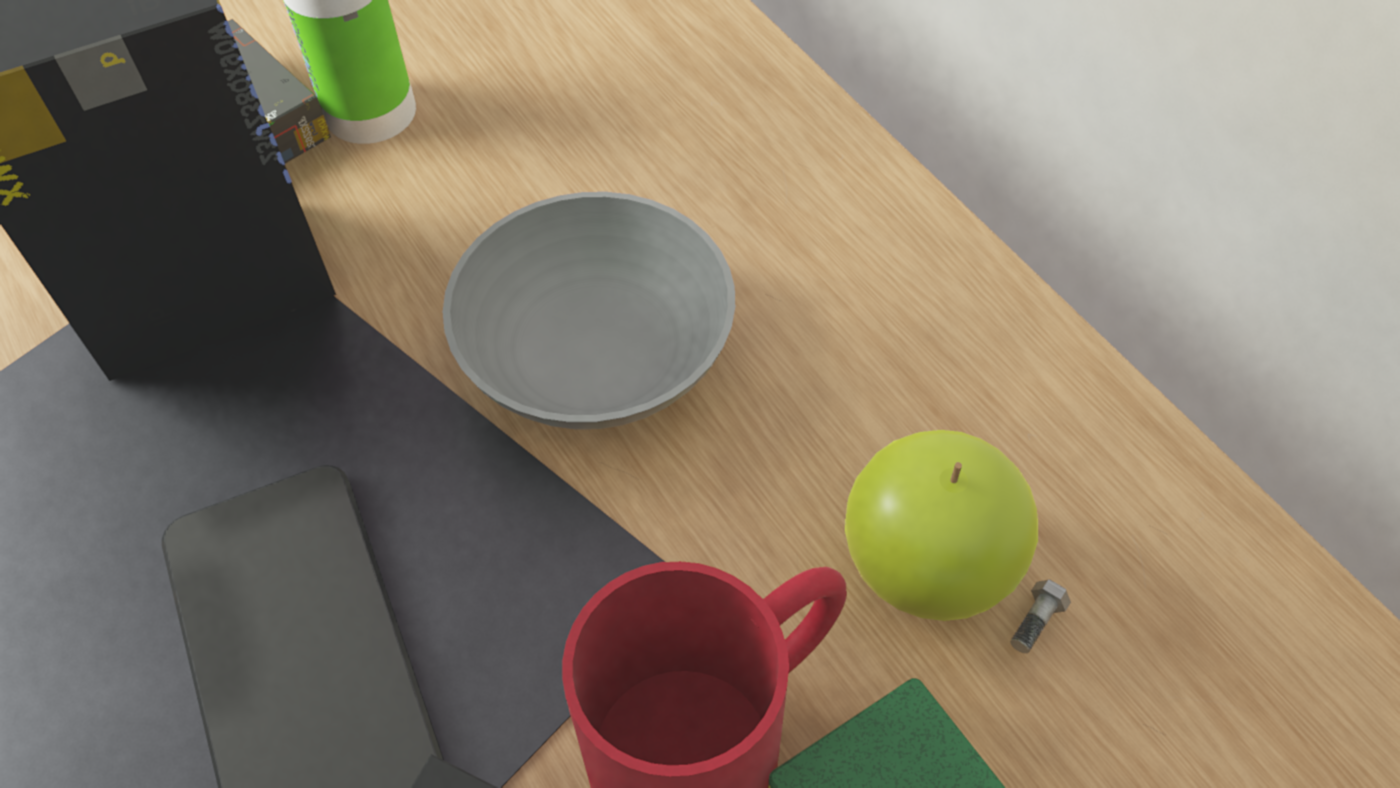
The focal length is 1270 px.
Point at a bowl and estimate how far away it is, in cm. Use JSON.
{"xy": [589, 309], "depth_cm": 55.4}
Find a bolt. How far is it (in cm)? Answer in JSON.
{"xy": [1040, 613], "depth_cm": 46.5}
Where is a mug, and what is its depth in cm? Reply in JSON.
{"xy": [689, 674], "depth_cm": 46.0}
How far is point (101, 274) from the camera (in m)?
0.494
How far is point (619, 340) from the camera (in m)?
0.545
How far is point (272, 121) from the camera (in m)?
0.589
